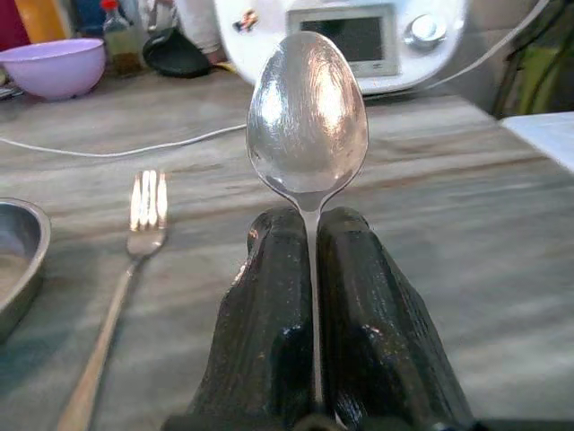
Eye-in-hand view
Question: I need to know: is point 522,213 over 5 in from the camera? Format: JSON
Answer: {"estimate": true}

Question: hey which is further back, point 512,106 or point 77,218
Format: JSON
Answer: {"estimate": "point 512,106"}

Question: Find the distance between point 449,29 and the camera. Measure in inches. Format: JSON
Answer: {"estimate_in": 15.4}

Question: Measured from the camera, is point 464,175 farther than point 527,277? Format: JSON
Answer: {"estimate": true}

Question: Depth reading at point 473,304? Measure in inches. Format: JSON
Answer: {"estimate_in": 6.8}

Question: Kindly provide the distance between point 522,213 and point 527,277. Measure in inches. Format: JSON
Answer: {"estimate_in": 2.4}

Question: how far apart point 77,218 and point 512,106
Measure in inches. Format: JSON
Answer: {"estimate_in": 28.2}

